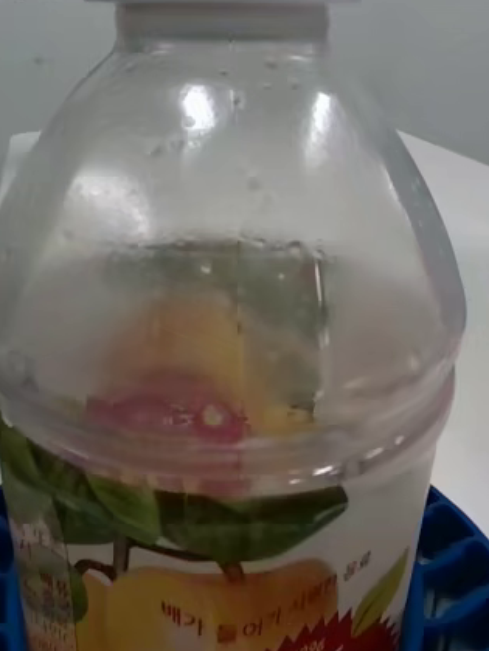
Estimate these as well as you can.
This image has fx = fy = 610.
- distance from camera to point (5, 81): 1.23 m
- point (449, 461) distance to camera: 0.28 m
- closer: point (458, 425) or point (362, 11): Point (458, 425)
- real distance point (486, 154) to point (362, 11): 0.56 m
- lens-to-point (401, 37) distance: 1.47 m
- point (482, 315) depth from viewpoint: 0.41 m
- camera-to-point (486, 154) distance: 1.70 m
